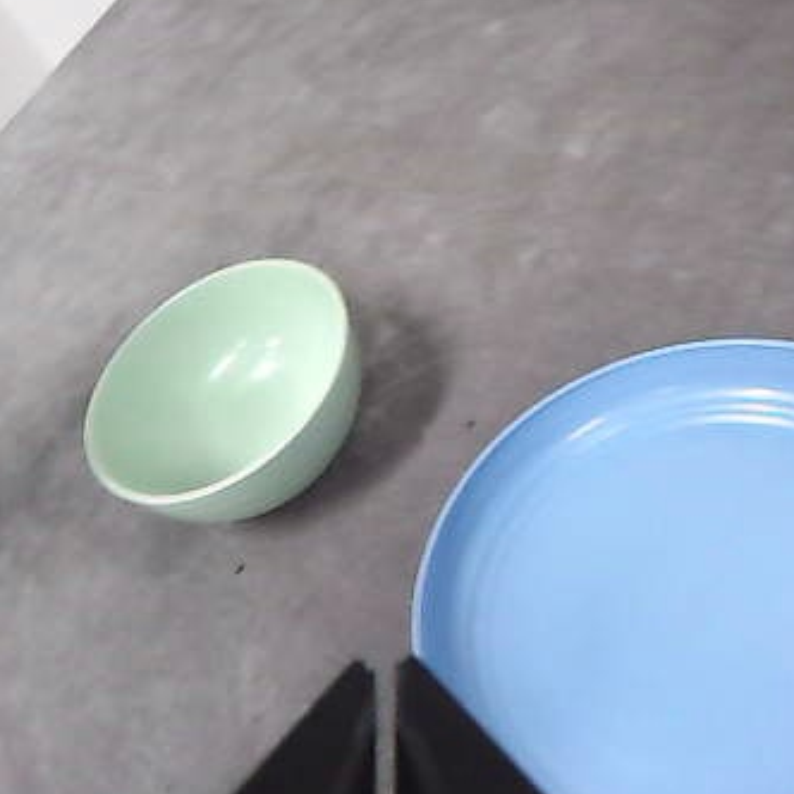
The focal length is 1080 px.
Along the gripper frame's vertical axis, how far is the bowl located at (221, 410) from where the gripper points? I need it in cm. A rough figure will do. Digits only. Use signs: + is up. -11
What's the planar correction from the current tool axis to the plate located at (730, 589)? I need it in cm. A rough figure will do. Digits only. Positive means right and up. (12, -11)
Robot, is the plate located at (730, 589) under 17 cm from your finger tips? No
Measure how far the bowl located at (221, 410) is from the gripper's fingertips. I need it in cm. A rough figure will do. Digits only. 43
